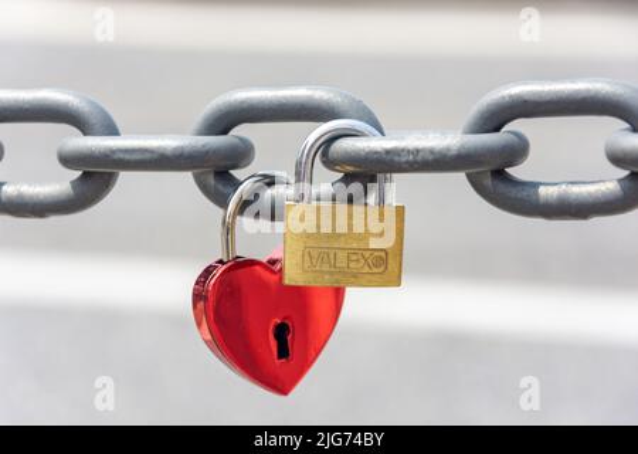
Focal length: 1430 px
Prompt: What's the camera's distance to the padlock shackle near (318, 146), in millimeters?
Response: 428

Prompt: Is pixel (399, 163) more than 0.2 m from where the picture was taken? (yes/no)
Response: Yes

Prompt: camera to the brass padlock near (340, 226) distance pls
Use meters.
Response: 0.445

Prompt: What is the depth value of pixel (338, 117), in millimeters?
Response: 429

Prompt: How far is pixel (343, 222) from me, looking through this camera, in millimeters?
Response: 443

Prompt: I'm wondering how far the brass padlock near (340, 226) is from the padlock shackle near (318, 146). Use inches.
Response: 1.2

